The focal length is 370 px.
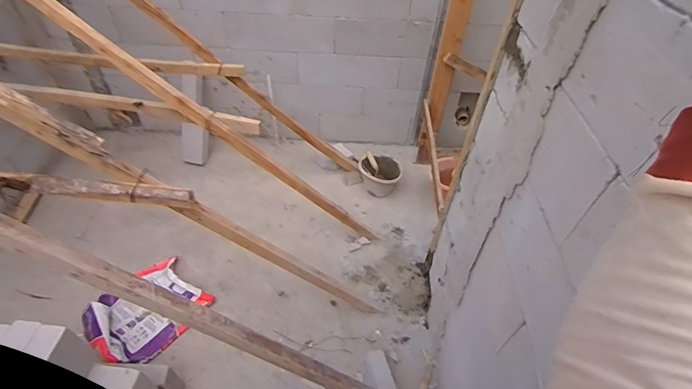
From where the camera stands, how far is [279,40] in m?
2.04

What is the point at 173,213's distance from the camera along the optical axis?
6.372ft

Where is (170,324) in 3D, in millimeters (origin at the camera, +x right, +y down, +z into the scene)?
(-755, 563, 1607)

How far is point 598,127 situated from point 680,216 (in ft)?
1.52

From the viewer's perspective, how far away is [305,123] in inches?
94.00

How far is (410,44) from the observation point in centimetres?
204.8

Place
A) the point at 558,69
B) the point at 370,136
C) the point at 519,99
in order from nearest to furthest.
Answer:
the point at 558,69, the point at 519,99, the point at 370,136

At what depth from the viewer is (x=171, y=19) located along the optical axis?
5.484ft

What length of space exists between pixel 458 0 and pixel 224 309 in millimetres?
1790

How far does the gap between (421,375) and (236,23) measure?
191.1 cm

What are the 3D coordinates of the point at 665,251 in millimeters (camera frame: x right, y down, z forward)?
(207, 37, 242)

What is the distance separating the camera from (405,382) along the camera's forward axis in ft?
4.95

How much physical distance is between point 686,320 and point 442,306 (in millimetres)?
1319

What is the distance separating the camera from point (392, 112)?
92.63 inches

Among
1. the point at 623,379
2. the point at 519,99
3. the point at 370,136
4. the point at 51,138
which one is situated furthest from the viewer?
the point at 370,136

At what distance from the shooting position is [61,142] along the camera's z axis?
3.599 feet

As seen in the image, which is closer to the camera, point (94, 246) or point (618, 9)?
point (618, 9)

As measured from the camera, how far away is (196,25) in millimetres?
1965

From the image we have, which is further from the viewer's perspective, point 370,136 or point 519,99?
point 370,136

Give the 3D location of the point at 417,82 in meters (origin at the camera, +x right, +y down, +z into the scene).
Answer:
(0.425, -0.661, 2.204)

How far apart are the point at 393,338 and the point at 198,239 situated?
1138 millimetres

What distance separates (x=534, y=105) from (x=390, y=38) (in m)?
1.38
